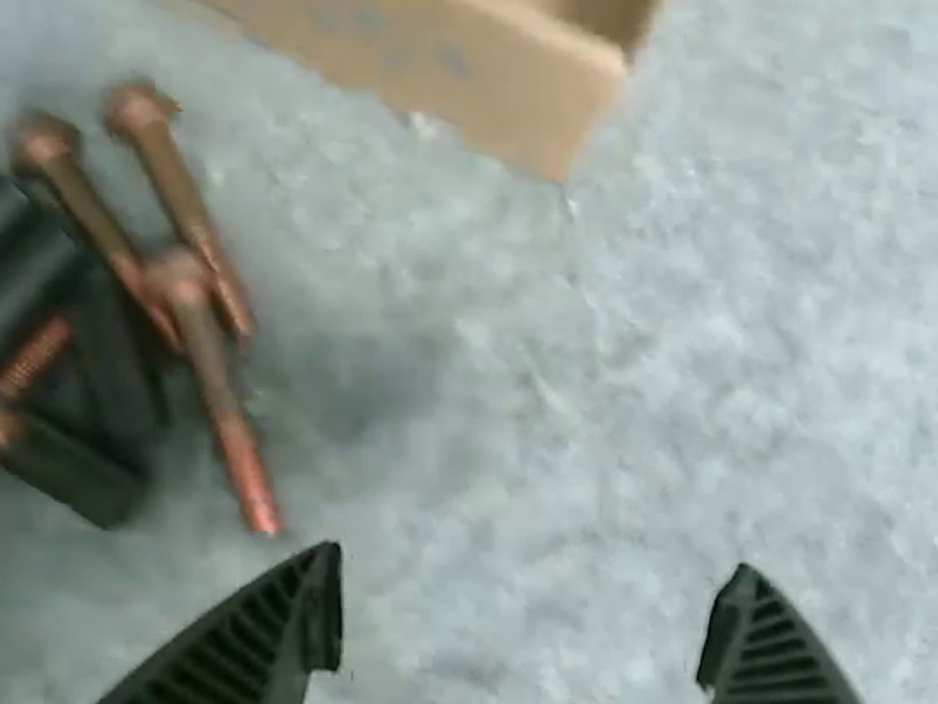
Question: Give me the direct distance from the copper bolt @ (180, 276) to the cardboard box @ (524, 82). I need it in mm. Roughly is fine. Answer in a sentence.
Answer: I get 99 mm.

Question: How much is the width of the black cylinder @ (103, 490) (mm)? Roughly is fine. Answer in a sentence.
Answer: I'd say 16 mm.

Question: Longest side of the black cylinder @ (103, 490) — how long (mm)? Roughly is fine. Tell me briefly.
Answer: 34 mm end to end.

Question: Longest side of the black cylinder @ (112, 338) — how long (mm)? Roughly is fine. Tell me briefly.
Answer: Around 53 mm, longest side.

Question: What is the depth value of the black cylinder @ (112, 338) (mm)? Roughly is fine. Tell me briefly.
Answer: Depth: 202 mm.

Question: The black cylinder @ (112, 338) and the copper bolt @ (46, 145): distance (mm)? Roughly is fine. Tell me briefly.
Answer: approx 57 mm

